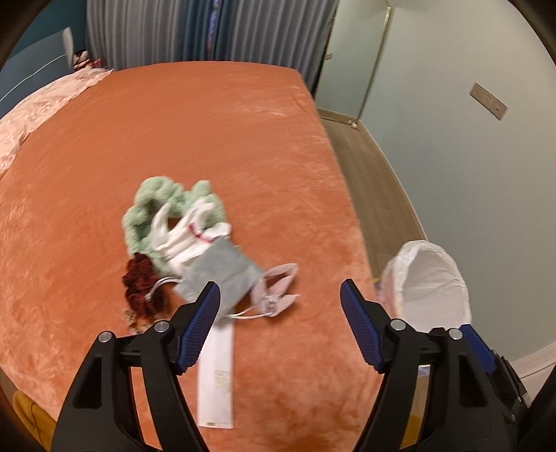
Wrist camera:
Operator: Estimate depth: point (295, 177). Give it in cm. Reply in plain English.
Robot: The camera sees point (295, 177) at a depth of 45.4 centimeters.
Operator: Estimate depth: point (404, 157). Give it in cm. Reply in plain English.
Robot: The camera sees point (404, 157) at a depth of 124.6 centimeters.
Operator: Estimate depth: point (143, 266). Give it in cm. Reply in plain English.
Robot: The camera sees point (143, 266) at a depth of 22.9 centimeters.
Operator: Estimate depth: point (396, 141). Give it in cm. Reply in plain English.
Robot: The camera sees point (396, 141) at a depth of 131.5 centimeters.
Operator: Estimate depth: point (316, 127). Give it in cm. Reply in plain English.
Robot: The camera sees point (316, 127) at a depth of 62.5 centimeters.
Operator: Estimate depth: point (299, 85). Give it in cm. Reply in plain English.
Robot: The camera sees point (299, 85) at a depth of 89.5 centimeters.
